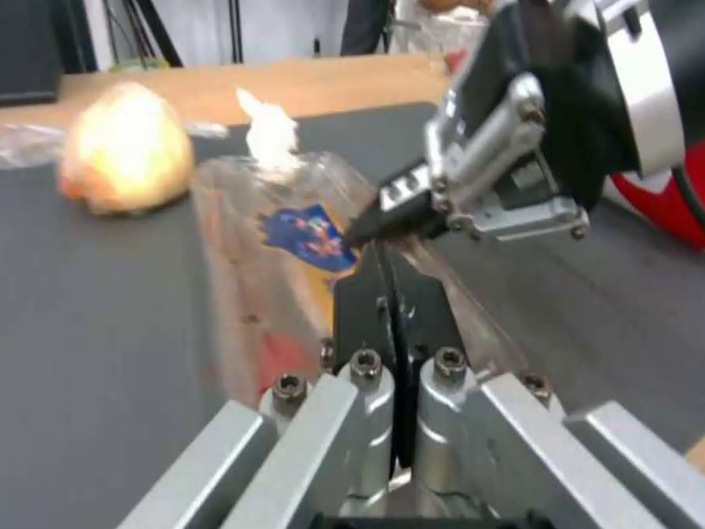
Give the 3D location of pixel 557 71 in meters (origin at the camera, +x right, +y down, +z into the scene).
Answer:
(0.061, -0.043, 0.114)

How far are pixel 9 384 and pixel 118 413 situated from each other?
0.053m

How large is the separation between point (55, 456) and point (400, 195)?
15.9 centimetres

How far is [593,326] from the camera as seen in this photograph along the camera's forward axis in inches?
8.43

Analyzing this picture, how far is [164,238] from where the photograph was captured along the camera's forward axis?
250 millimetres

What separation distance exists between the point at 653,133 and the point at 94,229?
297 mm

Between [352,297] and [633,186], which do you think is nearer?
[352,297]

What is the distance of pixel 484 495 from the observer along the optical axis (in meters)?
0.084

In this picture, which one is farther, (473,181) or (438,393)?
(473,181)

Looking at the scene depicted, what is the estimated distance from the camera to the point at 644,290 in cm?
23.9

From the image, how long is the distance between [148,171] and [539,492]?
260mm

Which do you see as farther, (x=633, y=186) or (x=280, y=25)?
(x=280, y=25)

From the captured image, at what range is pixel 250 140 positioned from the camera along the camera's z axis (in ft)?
0.976

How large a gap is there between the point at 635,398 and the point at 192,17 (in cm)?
304.0

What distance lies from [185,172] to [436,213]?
199 millimetres

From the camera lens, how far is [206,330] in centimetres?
19.6

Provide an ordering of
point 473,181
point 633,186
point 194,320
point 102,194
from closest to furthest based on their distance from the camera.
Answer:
point 473,181, point 194,320, point 102,194, point 633,186

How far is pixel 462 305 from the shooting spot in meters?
0.221

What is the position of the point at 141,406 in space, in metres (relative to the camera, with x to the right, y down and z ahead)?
(-0.090, 0.046, 0.162)

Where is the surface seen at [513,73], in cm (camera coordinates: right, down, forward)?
(4.8, -4.3, 11.4)

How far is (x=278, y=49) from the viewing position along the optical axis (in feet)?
10.017

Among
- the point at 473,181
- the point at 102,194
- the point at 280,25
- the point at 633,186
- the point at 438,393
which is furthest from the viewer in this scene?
the point at 280,25

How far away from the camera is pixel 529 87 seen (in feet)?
0.366
